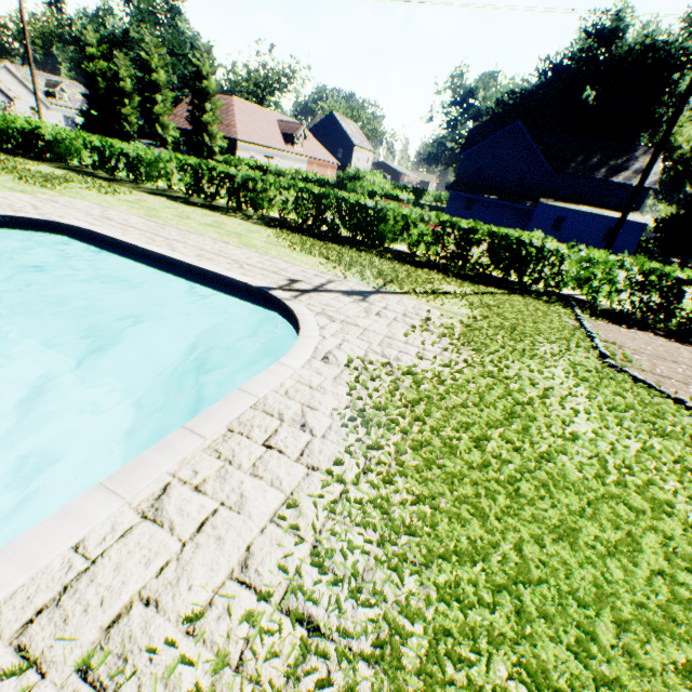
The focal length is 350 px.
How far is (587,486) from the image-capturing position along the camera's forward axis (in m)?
3.80

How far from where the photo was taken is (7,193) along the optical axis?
10984 mm

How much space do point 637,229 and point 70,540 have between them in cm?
4665

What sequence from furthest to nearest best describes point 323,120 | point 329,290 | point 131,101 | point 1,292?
point 323,120 → point 131,101 → point 1,292 → point 329,290

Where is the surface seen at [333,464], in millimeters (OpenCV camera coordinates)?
(-122, 1160, 3391)

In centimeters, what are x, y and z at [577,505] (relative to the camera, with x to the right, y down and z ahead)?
(236, 162, 352)

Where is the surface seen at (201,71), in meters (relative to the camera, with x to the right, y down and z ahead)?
(-13.49, -25.62, 32.34)

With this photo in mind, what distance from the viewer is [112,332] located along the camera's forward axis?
10.2 meters

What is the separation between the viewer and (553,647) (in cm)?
230

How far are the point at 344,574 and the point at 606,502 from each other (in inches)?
115

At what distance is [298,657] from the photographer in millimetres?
2037

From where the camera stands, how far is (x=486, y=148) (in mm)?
41469

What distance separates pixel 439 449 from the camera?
12.6 ft

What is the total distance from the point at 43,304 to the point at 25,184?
623cm

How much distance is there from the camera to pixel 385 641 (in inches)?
84.2

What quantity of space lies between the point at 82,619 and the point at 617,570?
3.88m

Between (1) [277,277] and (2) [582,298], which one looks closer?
(1) [277,277]

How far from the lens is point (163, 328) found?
9.24m

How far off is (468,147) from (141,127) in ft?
122

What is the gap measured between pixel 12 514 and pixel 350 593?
5729 millimetres

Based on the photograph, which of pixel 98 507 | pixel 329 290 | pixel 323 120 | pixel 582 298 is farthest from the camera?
pixel 323 120

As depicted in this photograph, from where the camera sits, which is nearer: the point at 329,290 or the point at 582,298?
the point at 329,290
